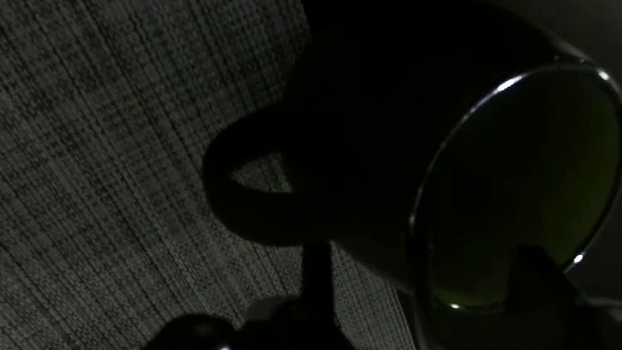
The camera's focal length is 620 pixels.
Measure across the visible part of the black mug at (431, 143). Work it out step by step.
Actual size ≈ 12.1 cm
Edge pixels: (284, 91), (609, 208)
Size in pixels = √((609 − 284)² + (208 − 91)²) = 345 px
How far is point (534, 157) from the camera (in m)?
0.200
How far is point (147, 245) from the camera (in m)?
0.267
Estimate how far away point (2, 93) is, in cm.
21.7
